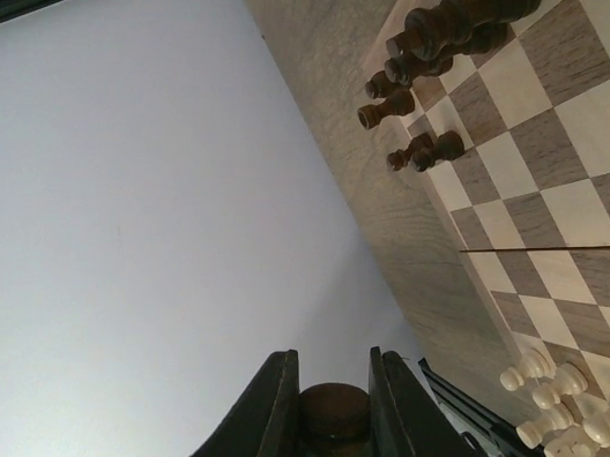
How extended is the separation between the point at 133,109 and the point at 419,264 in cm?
46.4

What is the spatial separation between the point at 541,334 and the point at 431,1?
0.189 m

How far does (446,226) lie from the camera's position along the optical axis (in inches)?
11.74

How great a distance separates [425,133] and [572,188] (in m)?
0.106

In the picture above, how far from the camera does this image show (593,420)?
0.199m

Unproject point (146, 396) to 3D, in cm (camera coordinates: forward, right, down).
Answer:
(64.4, -22.1, 23.4)

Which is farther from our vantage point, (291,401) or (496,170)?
(496,170)

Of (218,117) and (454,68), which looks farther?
(218,117)

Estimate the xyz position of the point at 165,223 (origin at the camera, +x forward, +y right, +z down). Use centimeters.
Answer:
(65.5, -19.8, -0.8)

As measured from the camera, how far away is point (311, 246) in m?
0.679

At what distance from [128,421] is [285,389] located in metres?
0.661

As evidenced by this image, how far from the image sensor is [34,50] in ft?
2.105

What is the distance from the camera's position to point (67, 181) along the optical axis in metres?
0.641

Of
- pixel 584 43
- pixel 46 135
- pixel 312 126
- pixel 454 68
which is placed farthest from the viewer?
pixel 46 135

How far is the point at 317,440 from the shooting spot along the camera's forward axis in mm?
85

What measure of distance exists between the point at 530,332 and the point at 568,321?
4.5cm

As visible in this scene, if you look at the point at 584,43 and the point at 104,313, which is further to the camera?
the point at 104,313

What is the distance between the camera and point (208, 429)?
65.3cm

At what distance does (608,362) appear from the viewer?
0.207 metres

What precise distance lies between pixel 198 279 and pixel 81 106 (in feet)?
0.974

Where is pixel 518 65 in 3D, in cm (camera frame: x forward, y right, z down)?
(16.9, 8.3, -6.4)

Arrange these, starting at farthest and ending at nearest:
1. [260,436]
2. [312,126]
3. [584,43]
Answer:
[312,126]
[584,43]
[260,436]

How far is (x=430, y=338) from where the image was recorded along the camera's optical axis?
56.1 centimetres
